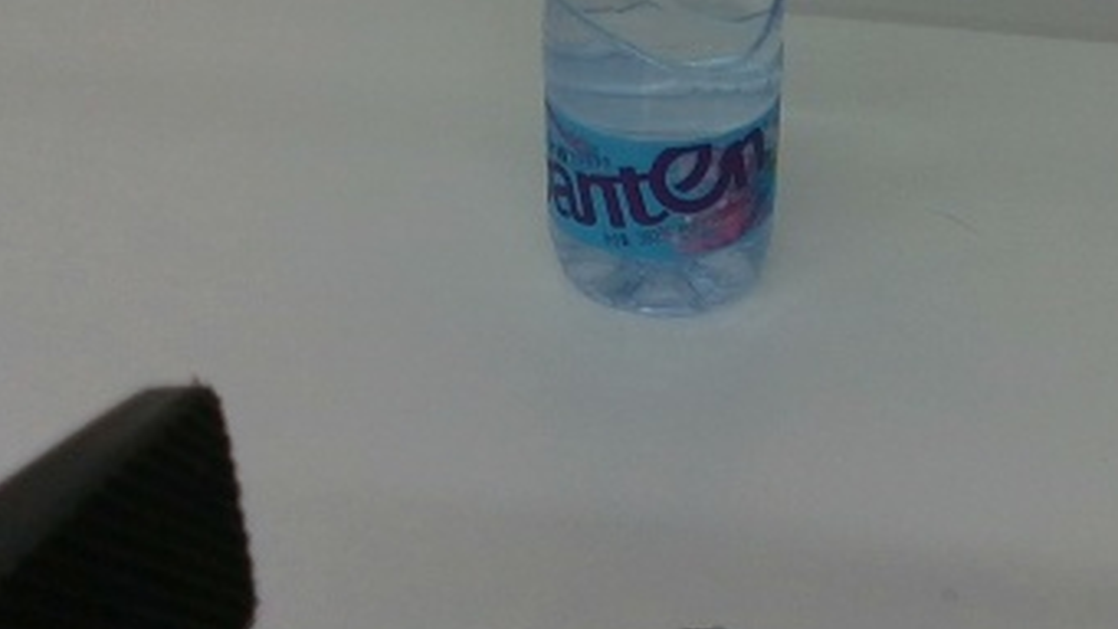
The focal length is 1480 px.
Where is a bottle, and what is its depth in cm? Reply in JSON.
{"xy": [660, 14], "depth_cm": 35.8}
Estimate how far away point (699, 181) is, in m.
0.382
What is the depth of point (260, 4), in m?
0.568
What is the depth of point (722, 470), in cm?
36.0
